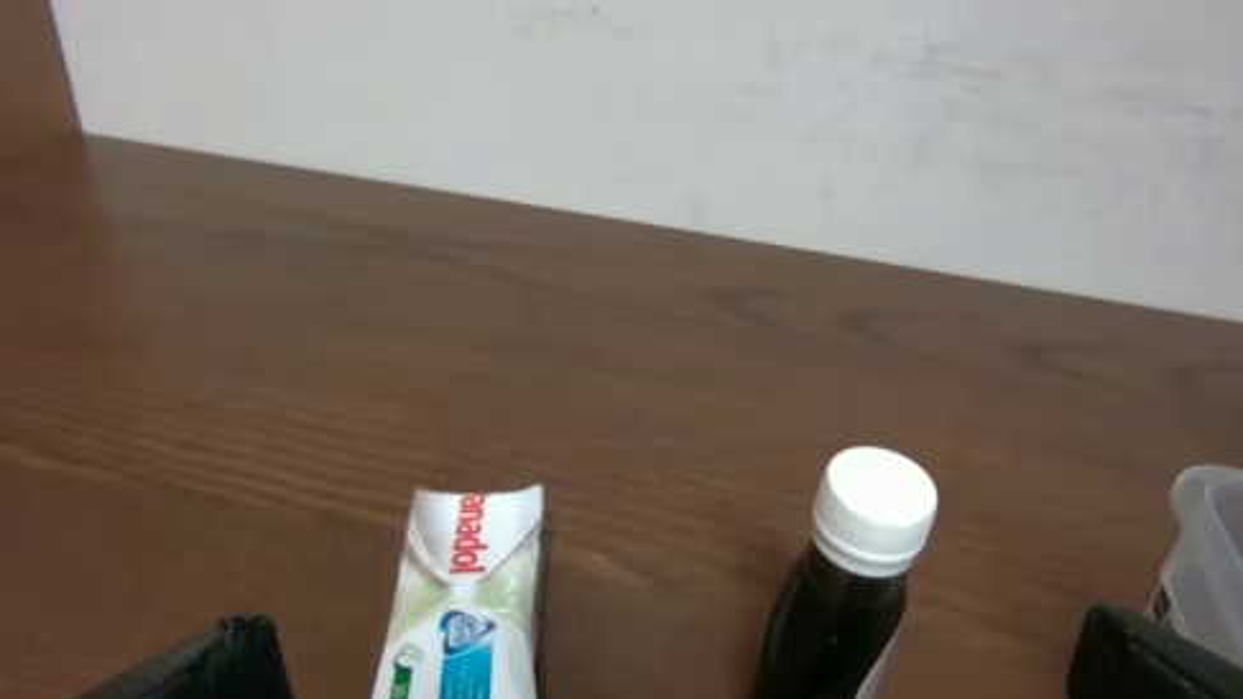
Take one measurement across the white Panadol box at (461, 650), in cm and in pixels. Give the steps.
Physical size ≈ 4.6 cm
Edge pixels: (382, 649), (533, 651)
Size in pixels = √((533 − 382)² + (651 − 649)²) = 151 px
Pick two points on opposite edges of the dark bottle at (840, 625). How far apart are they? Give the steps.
Physical size ≈ 3.2 cm
Edge pixels: (777, 604), (891, 642)
Size in pixels = √((891 − 777)² + (642 − 604)²) = 120 px
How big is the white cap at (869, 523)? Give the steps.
Physical size ≈ 3.5 cm
Edge pixels: (853, 573), (893, 452)
Size in pixels = √((893 − 853)² + (573 − 452)²) = 127 px
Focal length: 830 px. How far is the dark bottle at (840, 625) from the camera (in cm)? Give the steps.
Depth = focal length × physical size ÷ size in pixels = 830 × 3.2 ÷ 120 = 22.1 cm
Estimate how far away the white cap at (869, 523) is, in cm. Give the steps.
Depth = focal length × physical size ÷ size in pixels = 830 × 3.5 ÷ 127 = 22.9 cm
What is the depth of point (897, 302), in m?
0.57
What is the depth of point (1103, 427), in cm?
46.6
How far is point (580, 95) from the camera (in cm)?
60.6
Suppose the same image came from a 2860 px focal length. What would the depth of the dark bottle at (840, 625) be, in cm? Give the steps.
Depth = focal length × physical size ÷ size in pixels = 2860 × 3.2 ÷ 120 = 76.3 cm
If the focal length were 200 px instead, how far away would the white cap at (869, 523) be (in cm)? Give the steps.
Depth = focal length × physical size ÷ size in pixels = 200 × 3.5 ÷ 127 = 5.5 cm
